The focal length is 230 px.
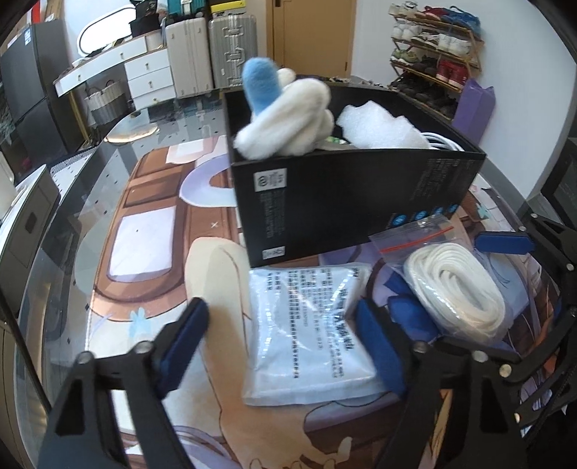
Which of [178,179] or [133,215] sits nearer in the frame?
[133,215]

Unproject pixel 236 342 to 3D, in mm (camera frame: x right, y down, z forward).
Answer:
(-27, 57, 109)

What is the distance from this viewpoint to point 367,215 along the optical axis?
129 mm

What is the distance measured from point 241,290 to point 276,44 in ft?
7.822

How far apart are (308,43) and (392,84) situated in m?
1.012

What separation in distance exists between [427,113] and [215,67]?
5.682 ft

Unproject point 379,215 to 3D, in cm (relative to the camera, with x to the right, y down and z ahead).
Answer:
(5.6, -1.2, 13.3)

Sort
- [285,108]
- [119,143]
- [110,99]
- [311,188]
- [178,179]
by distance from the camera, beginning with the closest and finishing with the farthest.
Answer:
[285,108] → [311,188] → [178,179] → [119,143] → [110,99]

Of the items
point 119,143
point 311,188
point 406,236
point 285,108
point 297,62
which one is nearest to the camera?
point 285,108

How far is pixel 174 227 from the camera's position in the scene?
158mm

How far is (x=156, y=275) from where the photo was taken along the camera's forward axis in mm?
132

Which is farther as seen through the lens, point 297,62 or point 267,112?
point 297,62

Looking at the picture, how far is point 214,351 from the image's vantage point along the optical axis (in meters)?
0.105

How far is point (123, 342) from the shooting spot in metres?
0.100

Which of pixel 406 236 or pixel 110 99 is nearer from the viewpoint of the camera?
pixel 406 236

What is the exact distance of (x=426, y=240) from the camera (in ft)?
0.455

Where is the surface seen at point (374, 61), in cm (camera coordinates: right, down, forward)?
(85.4, -170.4, 167.3)

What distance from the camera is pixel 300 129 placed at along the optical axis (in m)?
0.076

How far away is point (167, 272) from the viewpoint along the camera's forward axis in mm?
134

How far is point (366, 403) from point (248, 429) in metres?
0.060

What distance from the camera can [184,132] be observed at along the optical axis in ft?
0.887

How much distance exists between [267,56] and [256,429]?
2445 millimetres

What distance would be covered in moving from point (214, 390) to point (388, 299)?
111mm
